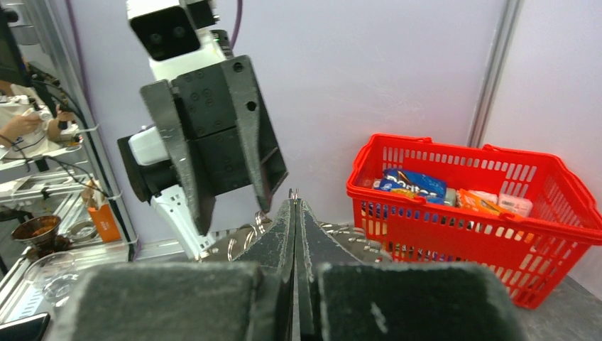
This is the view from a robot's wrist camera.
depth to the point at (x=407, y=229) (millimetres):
634
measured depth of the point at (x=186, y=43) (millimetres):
235
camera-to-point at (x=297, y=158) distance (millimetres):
849
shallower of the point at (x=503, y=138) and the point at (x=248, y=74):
point at (x=248, y=74)
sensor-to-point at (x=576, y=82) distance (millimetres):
658
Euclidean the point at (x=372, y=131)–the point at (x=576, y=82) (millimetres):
452
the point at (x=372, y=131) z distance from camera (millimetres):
864
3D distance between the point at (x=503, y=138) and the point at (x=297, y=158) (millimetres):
583
